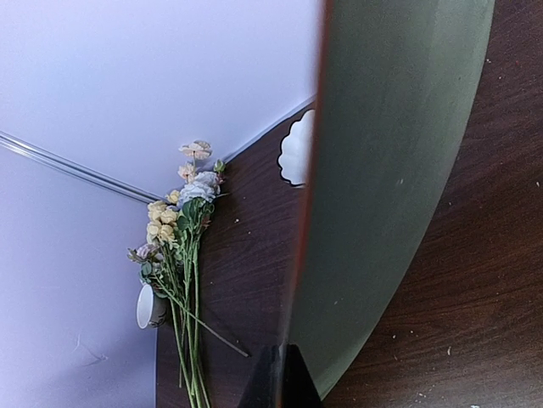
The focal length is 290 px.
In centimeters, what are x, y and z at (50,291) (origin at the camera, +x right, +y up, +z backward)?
(-59.0, -23.4, -56.8)

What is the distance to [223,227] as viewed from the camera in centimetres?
61.1

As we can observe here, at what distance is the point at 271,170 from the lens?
1.816 ft

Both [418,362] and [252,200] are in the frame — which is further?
[252,200]

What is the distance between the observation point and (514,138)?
242 mm

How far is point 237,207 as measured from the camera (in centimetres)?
59.5

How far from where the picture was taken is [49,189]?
65.7 cm

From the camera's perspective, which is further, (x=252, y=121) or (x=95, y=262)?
(x=95, y=262)

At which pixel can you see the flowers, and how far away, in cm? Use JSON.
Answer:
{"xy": [182, 220], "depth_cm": 59.9}

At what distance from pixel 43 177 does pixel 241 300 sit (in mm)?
688

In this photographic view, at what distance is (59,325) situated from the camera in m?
0.551

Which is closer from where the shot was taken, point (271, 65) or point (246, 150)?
point (271, 65)

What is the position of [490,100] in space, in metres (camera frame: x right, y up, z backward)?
(0.269, 0.127, -0.275)

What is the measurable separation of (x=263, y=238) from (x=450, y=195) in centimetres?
31.6

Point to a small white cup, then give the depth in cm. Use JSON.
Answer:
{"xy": [147, 306], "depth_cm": 66.8}

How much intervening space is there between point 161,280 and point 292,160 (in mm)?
432

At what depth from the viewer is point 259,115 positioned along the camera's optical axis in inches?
23.88

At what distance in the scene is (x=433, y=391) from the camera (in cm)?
22.2

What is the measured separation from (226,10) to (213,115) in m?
0.248
